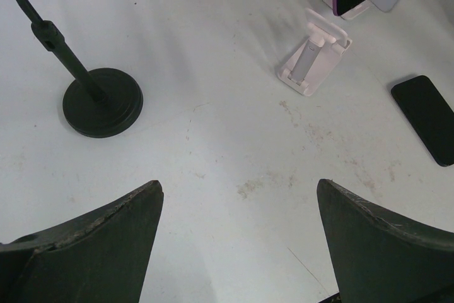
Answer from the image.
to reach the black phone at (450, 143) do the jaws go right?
Yes.
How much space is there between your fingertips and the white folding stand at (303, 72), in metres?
Roughly 0.302 metres.
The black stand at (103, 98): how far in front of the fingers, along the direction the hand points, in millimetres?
Roughly 228 millimetres.
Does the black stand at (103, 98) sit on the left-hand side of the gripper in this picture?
Yes.
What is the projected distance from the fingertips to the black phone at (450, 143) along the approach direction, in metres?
Roughly 0.186 metres.
